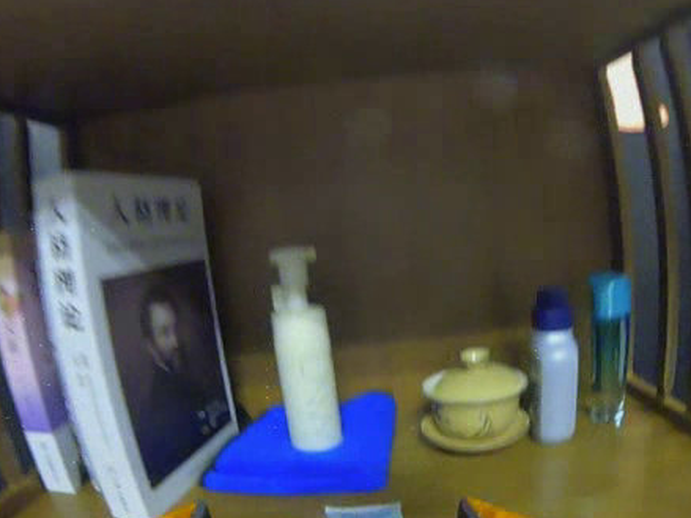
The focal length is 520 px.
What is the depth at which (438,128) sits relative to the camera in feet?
1.508

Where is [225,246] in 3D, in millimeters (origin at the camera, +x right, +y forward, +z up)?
(-111, 469, 14)

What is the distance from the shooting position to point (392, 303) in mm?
476

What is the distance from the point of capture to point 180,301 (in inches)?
14.49

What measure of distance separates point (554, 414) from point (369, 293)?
0.684 ft

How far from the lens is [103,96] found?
0.386m

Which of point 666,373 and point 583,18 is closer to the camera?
point 583,18

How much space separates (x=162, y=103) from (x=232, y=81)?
77 mm

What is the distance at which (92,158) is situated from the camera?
461 millimetres

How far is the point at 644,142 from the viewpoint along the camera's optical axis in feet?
1.273

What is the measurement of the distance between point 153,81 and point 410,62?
212 mm

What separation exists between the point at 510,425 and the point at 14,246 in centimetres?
39.2

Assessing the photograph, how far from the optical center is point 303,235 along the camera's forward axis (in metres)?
0.469

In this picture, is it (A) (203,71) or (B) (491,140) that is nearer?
(A) (203,71)

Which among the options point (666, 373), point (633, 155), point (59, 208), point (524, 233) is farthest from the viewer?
point (524, 233)

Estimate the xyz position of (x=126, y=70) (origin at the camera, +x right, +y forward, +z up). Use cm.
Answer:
(-15.9, 33.5, 16.3)

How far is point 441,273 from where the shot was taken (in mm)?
473

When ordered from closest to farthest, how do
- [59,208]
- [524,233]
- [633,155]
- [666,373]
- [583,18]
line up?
1. [59,208]
2. [583,18]
3. [666,373]
4. [633,155]
5. [524,233]

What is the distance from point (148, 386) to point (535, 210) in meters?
0.378

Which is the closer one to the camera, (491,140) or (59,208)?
(59,208)

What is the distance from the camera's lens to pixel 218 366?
0.414 meters

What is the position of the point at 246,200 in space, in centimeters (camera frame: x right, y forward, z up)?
(-9.1, 46.6, 6.2)

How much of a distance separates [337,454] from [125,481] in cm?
15.3
